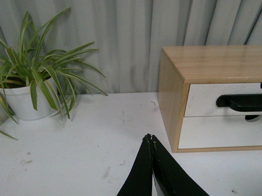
Is the separation between the spot at <10, 55> and the camera under 0.2 meters? (Y/N)

N

How far into the scene is the spot at <10, 50>, counting from the camera?

0.413 meters

Kindly provide the distance between the spot at <10, 55> and the spot at <98, 104>.

0.307 meters

How far is the drawer seen at <202, 100> from where the picture was taken?

0.332 meters

Is the spot at <210, 94> set back farther from the camera than the spot at <27, 151>? (Y/N)

N

How far away from the viewer does the white pot seen at <24, 101> sit?

0.485 meters

